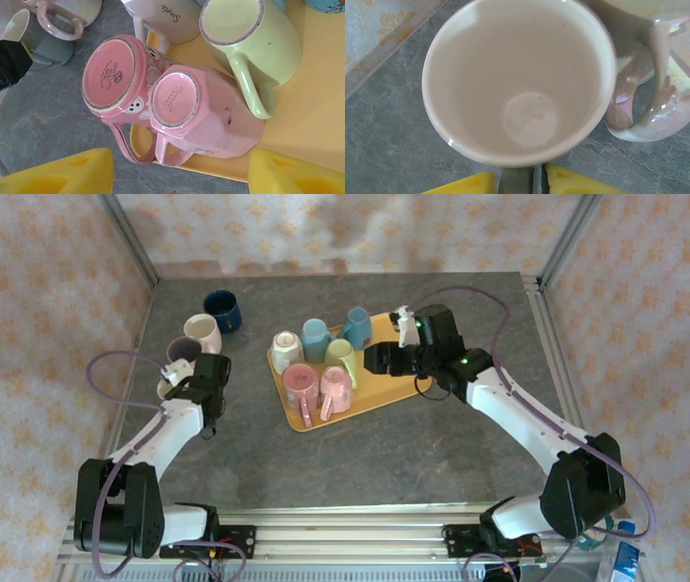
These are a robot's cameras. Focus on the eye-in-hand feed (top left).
Determine how far the end effector tips are from the yellow tray located at x=340, y=104. (Unit: m) 0.21
